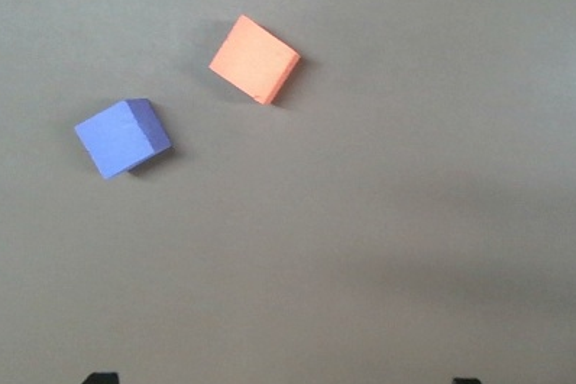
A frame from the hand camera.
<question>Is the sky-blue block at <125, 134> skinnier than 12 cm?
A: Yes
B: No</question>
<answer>A: Yes</answer>
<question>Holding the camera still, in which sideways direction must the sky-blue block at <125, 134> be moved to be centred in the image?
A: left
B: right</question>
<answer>B: right</answer>
